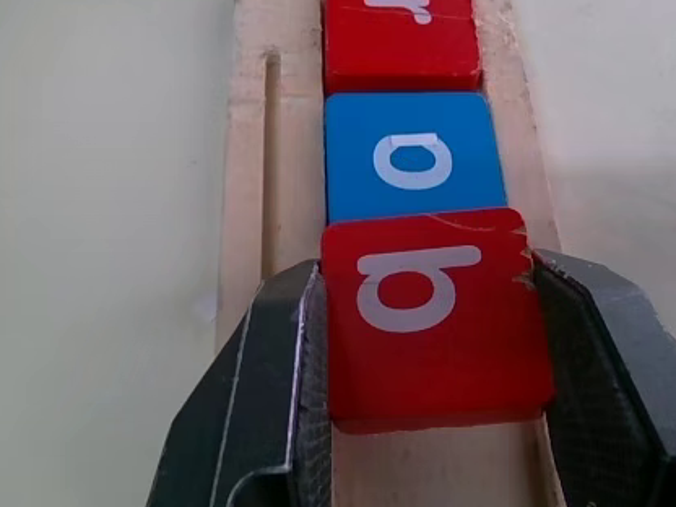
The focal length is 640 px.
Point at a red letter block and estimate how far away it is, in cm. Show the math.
Location: (436, 319)
Edges: (424, 216), (444, 425)
Size in the image = sqrt((444 - 424)^2 + (425 - 216)^2) = 210 px
True size: about 3.1 cm
Distance from the camera = focal length * true size / size in the image = 640 * 3.1 / 210 = 9.4 cm
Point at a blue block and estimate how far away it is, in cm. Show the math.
Location: (407, 153)
Edges: (326, 159), (496, 143)
Size in the image = sqrt((496 - 326)^2 + (159 - 143)^2) = 171 px
True size: about 3.2 cm
Distance from the camera = focal length * true size / size in the image = 640 * 3.2 / 171 = 12.0 cm
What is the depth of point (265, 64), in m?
0.133
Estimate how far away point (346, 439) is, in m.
0.099
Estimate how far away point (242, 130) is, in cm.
12.5
